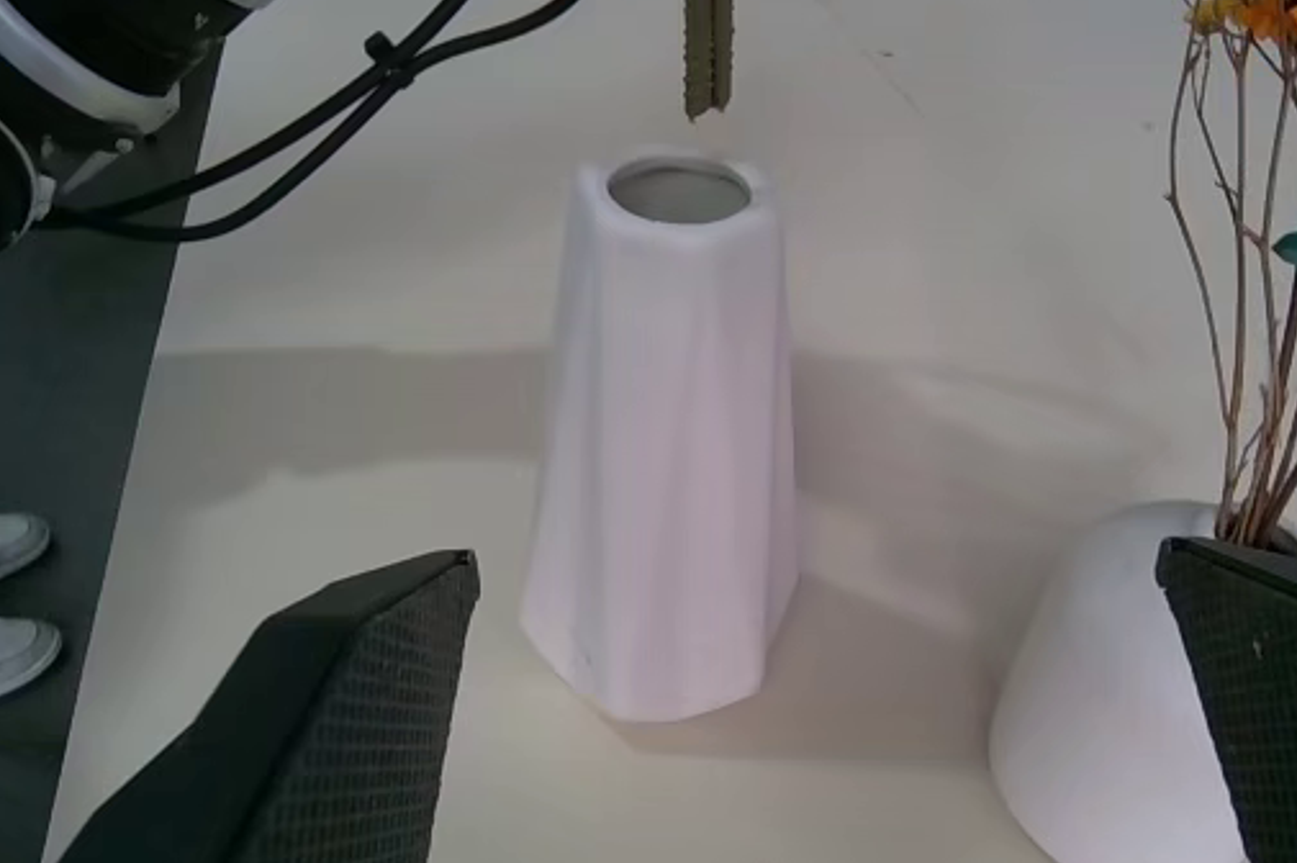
[request] Direction check: does moving the tall vase seen at (666, 563) to the shorter rounded white vase seen at (1105, 769) mean going left or right in the image?
[reply] Right.
[request] In the image, is the tall vase seen at (666, 563) up or down from the shorter rounded white vase seen at (1105, 769)?
[reply] Up.
[request] Is the 9.7 centimetres finger gap wide enough to fit the tall vase seen at (666, 563)?
[reply] Yes.
